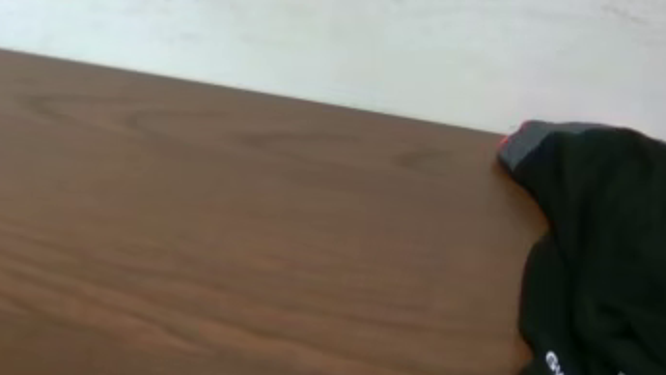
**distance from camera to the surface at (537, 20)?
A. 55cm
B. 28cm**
A

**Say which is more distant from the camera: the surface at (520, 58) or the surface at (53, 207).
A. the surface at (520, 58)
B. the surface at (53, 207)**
A

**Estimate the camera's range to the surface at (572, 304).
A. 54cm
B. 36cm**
B

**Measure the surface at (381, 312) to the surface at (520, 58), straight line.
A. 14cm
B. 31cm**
B

